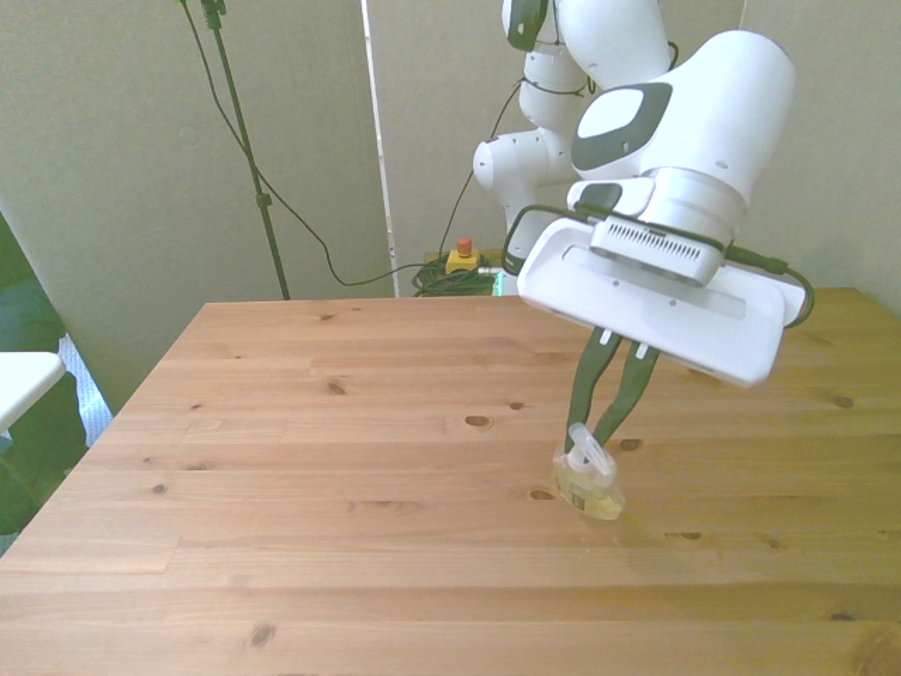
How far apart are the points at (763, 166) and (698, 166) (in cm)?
5.9
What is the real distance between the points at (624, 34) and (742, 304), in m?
0.362
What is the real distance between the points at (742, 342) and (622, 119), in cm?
20.2
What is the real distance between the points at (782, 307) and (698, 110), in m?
0.157
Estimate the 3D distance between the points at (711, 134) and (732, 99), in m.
0.028
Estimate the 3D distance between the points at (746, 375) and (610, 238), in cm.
14.0
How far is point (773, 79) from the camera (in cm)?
39.9
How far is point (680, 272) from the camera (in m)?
0.414
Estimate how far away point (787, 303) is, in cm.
38.0
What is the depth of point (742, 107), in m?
0.397
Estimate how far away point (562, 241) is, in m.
0.453
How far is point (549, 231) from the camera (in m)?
0.454
